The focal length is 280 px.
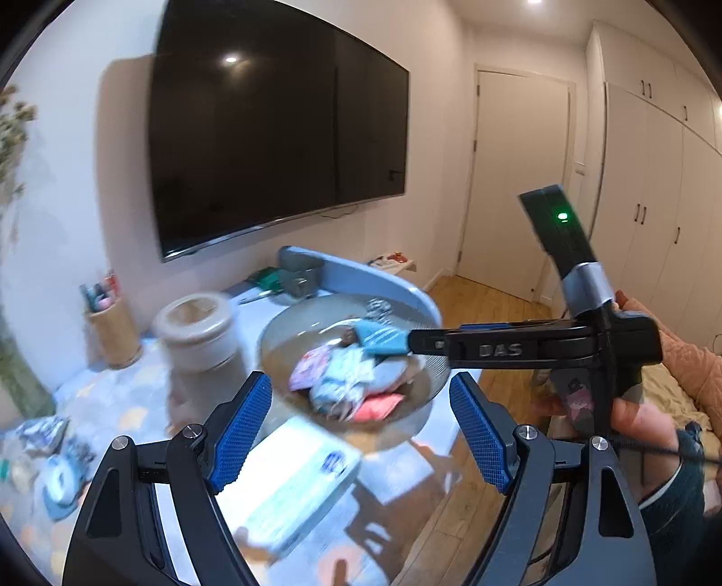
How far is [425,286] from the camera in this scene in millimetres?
2118

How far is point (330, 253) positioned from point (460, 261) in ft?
6.233

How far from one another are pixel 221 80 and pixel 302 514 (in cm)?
63.3

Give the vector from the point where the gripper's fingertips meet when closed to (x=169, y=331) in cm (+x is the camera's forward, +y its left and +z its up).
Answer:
(3.4, 13.4, 1.3)

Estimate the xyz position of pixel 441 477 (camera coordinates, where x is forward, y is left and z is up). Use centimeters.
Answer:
(26.7, -9.8, -20.7)

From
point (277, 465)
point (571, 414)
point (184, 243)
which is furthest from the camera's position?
point (184, 243)

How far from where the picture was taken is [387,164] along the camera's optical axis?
2.948 feet

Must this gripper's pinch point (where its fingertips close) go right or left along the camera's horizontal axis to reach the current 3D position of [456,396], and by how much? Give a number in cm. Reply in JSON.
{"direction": "right", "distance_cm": 4.3}

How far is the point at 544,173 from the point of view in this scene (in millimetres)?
1710

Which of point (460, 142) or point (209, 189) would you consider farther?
point (460, 142)

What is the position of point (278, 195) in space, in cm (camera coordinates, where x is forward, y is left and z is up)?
(56.3, 17.3, 23.2)

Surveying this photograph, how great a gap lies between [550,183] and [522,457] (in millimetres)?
2461

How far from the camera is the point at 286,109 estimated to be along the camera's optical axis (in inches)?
19.12

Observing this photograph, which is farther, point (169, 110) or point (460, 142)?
point (460, 142)

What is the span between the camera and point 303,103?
0.513 m

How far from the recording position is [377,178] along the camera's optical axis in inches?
34.55

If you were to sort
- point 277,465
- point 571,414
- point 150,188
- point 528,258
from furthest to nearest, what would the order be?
point 528,258, point 150,188, point 277,465, point 571,414

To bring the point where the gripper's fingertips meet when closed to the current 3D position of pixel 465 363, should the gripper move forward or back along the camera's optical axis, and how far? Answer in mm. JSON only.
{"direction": "forward", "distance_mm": 34}

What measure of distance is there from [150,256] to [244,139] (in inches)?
11.70

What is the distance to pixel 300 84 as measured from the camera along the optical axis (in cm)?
48.1

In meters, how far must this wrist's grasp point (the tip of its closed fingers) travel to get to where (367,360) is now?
0.212

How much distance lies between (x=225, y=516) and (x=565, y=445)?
254 mm

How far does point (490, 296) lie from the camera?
2.299 meters

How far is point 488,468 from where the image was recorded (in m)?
0.073

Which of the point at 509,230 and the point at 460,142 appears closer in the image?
the point at 460,142

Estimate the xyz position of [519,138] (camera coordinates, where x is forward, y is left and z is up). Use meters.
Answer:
(1.698, -1.322, 1.332)

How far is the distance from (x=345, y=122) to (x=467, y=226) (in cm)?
198.7
